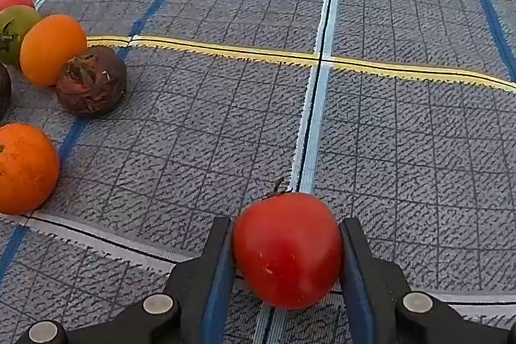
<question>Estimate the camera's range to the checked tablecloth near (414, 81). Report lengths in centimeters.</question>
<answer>I'd estimate 17.5 centimeters.</answer>
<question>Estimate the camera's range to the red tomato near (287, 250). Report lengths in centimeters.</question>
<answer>I'd estimate 9.9 centimeters.</answer>
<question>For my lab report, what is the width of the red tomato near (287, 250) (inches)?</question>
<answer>1.2 inches, roughly.</answer>
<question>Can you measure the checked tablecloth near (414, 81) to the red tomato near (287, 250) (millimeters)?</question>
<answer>approx 112 millimeters</answer>
